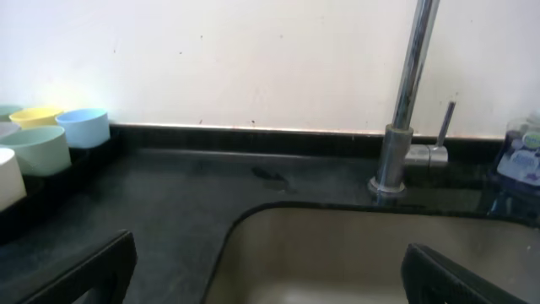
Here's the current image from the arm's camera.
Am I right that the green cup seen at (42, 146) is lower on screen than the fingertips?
No.

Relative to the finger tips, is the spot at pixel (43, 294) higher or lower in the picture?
Lower.

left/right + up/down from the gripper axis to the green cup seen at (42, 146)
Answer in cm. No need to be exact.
31 cm to the left; 9 cm down.

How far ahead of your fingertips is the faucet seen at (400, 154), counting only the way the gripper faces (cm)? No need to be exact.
Approximately 27 cm.

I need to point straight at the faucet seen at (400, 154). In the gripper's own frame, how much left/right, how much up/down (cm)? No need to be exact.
18 cm to the right; 10 cm down.

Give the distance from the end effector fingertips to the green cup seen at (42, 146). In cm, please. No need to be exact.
About 42 cm.

